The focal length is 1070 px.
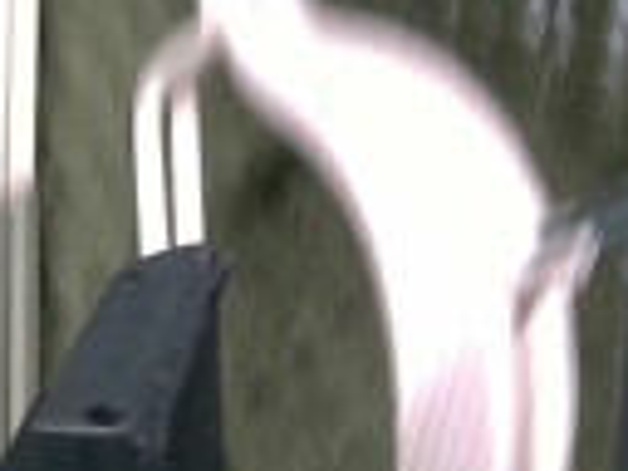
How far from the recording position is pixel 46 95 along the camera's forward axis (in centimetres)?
27.2

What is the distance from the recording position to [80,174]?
0.849ft

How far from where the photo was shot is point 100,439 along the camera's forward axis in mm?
72

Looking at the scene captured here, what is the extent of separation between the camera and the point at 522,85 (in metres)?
0.23

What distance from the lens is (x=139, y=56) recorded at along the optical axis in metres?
0.27

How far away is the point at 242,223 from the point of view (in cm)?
24.3

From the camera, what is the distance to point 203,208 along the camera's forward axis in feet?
0.81

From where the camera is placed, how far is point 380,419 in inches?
8.53

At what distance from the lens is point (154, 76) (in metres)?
0.27
